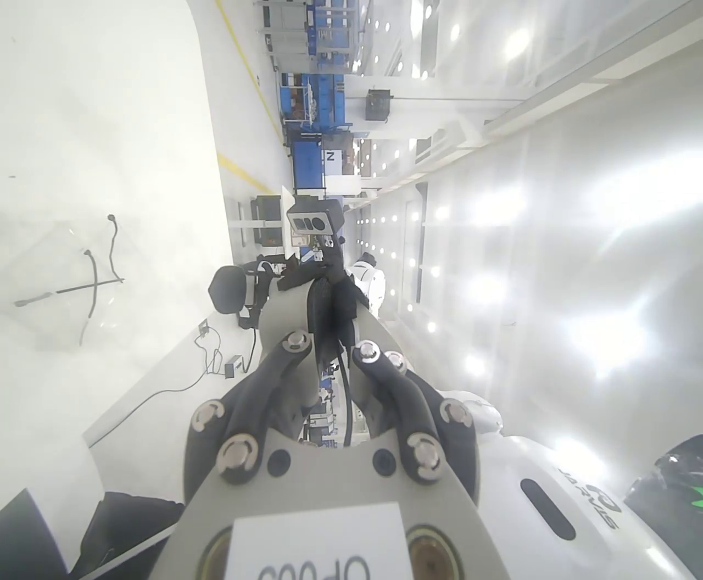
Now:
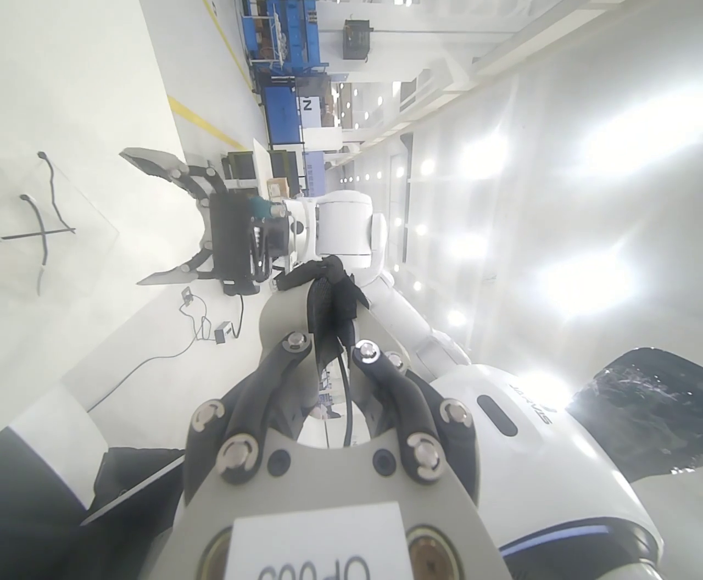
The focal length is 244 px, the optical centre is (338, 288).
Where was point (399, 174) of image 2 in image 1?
[413, 219]
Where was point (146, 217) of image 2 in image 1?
[185, 264]
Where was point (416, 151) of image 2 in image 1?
[431, 198]
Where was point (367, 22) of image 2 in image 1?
[388, 91]
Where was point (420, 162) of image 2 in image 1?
[435, 208]
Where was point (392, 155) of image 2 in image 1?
[407, 201]
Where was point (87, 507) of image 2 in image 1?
[69, 569]
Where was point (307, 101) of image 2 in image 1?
[331, 153]
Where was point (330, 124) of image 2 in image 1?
[350, 172]
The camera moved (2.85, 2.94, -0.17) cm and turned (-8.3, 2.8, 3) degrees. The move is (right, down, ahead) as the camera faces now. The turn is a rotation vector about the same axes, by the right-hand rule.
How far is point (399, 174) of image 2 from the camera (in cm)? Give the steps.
In image 1: (413, 219)
Lens distortion: small
With the camera's turn undone = (413, 219) rotated by (8.3, -2.8, -3) degrees = (399, 176)
Parallax in y = 176 − 174 = 2 px, too small to triangulate
Estimated depth ≈ 637.3 cm
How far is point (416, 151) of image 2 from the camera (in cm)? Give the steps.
In image 1: (431, 198)
Lens distortion: small
With the camera's turn undone = (431, 198) rotated by (8.3, -2.8, -3) degrees = (417, 152)
Parallax in x = 417 − 416 = 1 px, too small to triangulate
Estimated depth ≈ 582.8 cm
